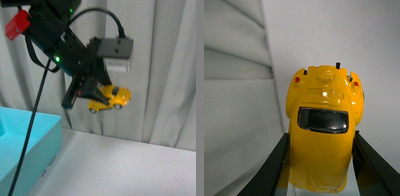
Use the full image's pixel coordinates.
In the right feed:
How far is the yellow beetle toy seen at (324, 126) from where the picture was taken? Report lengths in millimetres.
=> 82 mm
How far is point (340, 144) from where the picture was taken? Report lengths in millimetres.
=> 82 mm
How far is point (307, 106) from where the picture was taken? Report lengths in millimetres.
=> 85 mm
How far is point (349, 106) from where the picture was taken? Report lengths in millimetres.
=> 85 mm
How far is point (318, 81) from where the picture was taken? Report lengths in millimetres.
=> 90 mm
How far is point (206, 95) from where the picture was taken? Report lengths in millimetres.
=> 172 mm
